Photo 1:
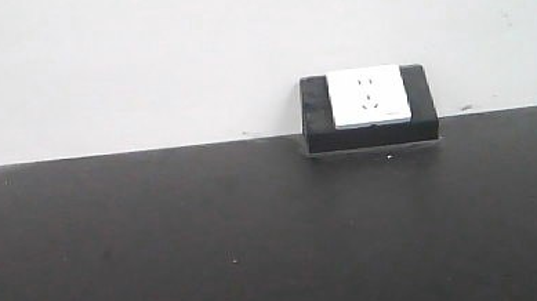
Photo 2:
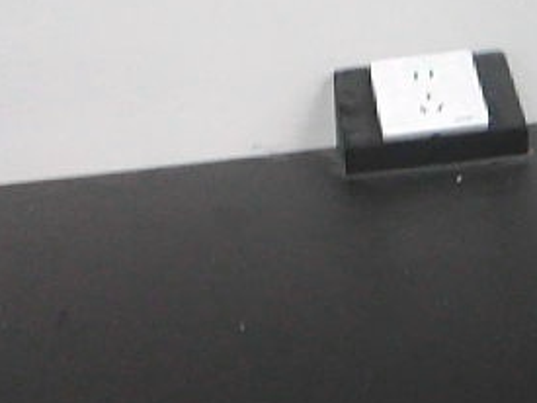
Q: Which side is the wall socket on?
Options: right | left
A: right
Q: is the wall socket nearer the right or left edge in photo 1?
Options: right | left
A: right
